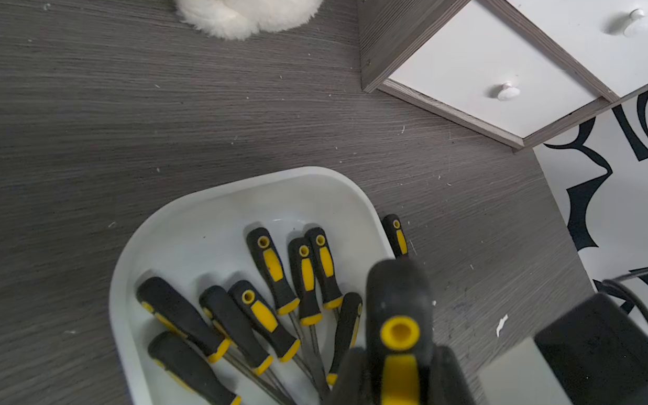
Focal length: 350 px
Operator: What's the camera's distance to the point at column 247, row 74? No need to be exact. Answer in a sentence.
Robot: The camera is 13 inches from the point at column 247, row 74.
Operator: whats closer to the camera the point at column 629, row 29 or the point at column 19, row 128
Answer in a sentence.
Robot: The point at column 19, row 128 is nearer the lens.
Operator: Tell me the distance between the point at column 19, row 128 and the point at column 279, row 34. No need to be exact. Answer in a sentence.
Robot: My estimate is 8 inches.
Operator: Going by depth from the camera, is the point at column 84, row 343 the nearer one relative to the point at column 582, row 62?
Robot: Yes.
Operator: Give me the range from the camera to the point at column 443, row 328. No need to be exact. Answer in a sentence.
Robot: The depth is 14 inches.
